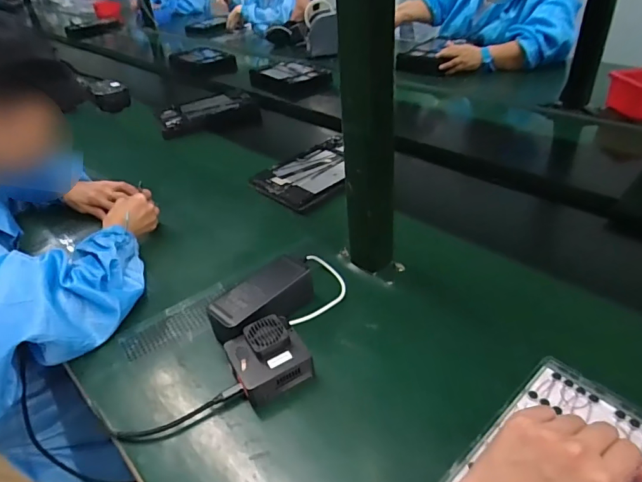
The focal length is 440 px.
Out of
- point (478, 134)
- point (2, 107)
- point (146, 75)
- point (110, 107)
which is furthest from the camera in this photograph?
point (146, 75)

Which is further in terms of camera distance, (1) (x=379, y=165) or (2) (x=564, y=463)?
(1) (x=379, y=165)

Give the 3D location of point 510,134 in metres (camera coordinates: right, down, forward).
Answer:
(0.621, -0.347, 1.451)

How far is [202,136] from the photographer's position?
42.35 inches

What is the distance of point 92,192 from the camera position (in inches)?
30.43

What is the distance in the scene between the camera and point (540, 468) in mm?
297

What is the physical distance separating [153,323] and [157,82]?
2.109m

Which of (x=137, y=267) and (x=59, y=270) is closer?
(x=59, y=270)

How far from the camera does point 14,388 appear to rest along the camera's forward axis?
1.686 feet

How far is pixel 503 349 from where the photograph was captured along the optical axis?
0.507 meters

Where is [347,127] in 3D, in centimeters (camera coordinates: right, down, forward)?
(2.9, -12.7, 49.6)

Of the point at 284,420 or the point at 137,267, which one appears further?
the point at 137,267

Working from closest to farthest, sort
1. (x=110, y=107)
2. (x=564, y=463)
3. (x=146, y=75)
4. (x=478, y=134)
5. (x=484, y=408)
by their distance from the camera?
(x=564, y=463) < (x=484, y=408) < (x=110, y=107) < (x=478, y=134) < (x=146, y=75)

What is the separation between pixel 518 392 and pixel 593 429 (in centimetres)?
13.0

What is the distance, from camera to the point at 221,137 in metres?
1.072

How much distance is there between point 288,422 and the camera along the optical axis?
0.455m

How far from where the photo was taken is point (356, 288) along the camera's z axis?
58.2 cm

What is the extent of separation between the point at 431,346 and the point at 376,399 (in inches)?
3.74

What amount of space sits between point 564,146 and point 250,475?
990 millimetres

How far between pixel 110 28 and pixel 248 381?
103.36 inches

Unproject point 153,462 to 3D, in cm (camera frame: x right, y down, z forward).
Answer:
(-15.8, 20.9, 41.8)

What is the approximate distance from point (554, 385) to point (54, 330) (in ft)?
1.762

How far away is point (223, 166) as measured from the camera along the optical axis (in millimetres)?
943
